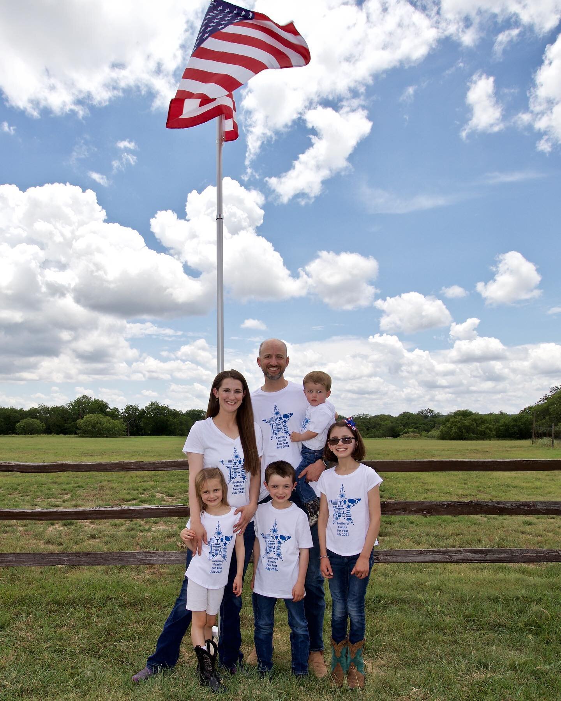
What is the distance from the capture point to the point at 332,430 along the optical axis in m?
3.73

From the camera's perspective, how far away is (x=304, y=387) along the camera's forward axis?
13.1ft

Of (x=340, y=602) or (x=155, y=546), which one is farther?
(x=155, y=546)

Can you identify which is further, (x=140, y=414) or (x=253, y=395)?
(x=140, y=414)

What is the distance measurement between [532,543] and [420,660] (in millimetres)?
5854

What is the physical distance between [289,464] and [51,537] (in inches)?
256

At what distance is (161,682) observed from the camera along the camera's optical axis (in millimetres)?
3488

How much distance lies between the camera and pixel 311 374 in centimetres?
395

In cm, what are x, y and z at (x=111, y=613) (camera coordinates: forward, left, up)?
(493, 172, -268)

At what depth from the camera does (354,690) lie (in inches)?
140

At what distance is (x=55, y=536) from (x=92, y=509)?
3686mm

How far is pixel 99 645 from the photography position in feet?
14.2

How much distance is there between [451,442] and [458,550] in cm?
3836

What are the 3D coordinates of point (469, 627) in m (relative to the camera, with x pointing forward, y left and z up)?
(4.69, -1.83, -2.68)

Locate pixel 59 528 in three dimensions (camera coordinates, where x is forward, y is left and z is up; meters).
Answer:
(9.02, 4.11, -3.32)

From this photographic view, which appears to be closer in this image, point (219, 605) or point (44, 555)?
point (219, 605)

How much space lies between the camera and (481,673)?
3824mm

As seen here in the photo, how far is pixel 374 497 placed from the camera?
3637mm

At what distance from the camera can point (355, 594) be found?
3596 mm

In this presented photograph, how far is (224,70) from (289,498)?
5.50 meters

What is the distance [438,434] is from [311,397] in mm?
64090

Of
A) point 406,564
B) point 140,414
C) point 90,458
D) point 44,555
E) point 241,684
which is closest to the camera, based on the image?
point 241,684

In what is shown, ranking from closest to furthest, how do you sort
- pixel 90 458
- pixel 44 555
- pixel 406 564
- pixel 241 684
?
pixel 241 684, pixel 44 555, pixel 406 564, pixel 90 458
